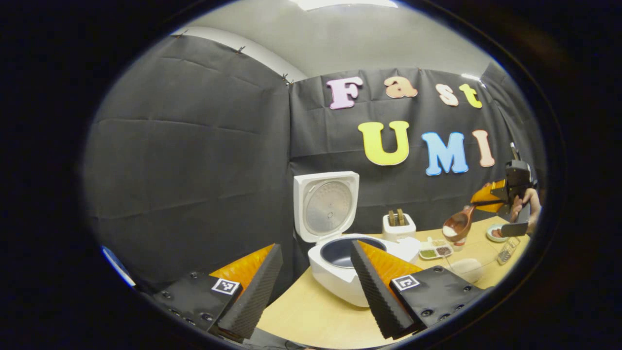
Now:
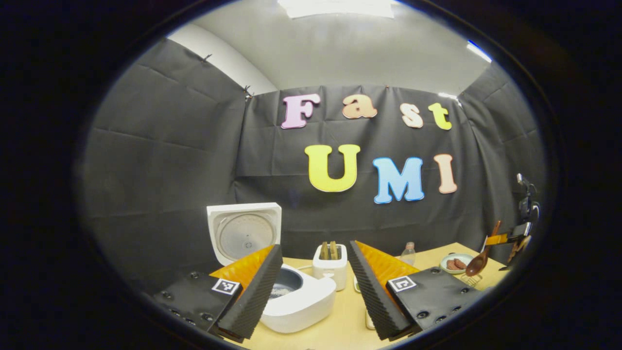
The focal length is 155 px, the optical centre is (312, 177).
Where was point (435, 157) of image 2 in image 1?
[473, 133]
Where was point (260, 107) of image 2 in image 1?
[304, 92]
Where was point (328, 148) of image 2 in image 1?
[380, 125]
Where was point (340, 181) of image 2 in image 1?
[395, 154]
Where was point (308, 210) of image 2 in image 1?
[367, 184]
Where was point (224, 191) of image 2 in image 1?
[283, 171]
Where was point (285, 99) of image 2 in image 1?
[328, 83]
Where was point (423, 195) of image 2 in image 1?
[467, 167]
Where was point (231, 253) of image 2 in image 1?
[313, 225]
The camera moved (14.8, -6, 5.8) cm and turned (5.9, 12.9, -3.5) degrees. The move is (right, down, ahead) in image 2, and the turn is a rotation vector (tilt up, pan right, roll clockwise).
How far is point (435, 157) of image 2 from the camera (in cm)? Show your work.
Same point in image 1: (473, 133)
Lens distortion: too large to triangulate
Depth ~ 80.5 cm
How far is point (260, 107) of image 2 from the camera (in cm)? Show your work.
Same point in image 1: (304, 92)
Lens distortion: too large to triangulate
Depth ~ 111.1 cm
